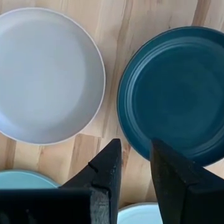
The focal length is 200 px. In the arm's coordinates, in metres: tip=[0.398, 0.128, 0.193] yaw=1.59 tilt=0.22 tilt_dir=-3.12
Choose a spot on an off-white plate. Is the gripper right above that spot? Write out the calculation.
Off-white plate: pixel (35, 75)
Where the gripper would land: (125, 107)
Offset right in the picture ≈ -0.129 m
Offset up in the picture ≈ 0.046 m
Picture right, in the arm's axes = (cos(yaw), sin(yaw)) = (cos(1.59), sin(1.59)) = (-0.019, 1.000)
Picture up, in the arm's axes = (-sin(yaw), cos(yaw)) = (-1.000, -0.019)
Move = offset right · picture right + offset up · picture up = -0.129 · (-0.019, 1.000) + 0.046 · (-1.000, -0.019) = (-0.044, -0.130) m
Target = tip + move = (0.398, 0.128) + (-0.044, -0.130) = (0.354, -0.002) m
Length of the move = √((-0.044)² + (-0.130)²) = 0.137 m
Lined up (within 0.02 m)? 0.137 ≥ 0.02, so no
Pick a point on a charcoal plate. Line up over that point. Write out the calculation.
Charcoal plate: pixel (188, 93)
Where the gripper would land: (125, 107)
Offset right in the picture ≈ 0.094 m
Offset up in the picture ≈ 0.019 m
Picture right, in the arm's axes = (cos(yaw), sin(yaw)) = (cos(1.59), sin(1.59)) = (-0.019, 1.000)
Picture up, in the arm's axes = (-sin(yaw), cos(yaw)) = (-1.000, -0.019)
Move = offset right · picture right + offset up · picture up = 0.094 · (-0.019, 1.000) + 0.019 · (-1.000, -0.019) = (-0.021, 0.094) m
Target = tip + move = (0.398, 0.128) + (-0.021, 0.094) = (0.377, 0.222) m
Length of the move = √((-0.021)² + 0.094²) = 0.096 m
Lined up before moving (within 0.02 m)? 0.096 ≥ 0.02, so no
